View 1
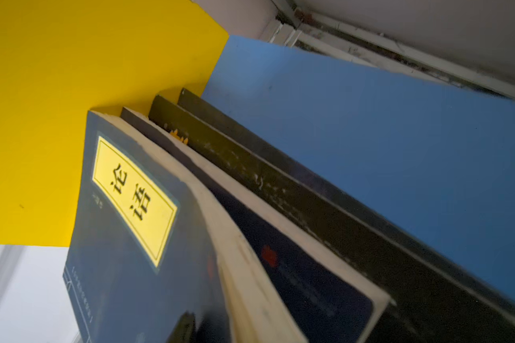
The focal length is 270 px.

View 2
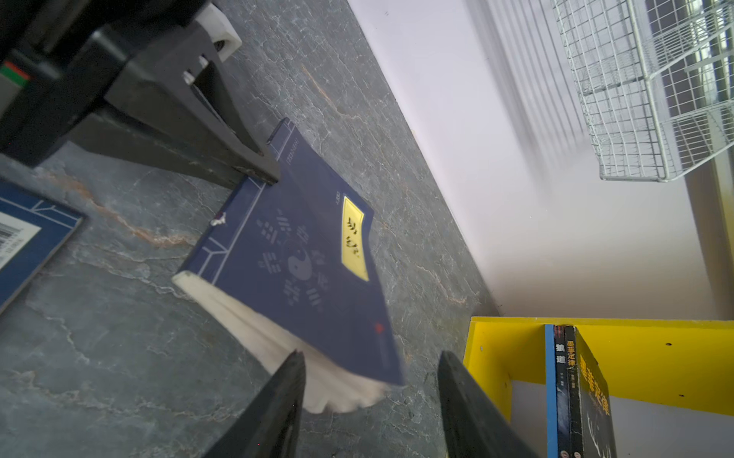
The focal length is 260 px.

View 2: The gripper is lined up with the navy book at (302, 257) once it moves 4 cm left and 0 cm up.
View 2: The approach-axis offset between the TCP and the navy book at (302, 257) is 7 cm.
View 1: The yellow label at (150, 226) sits 12 cm from the camera.
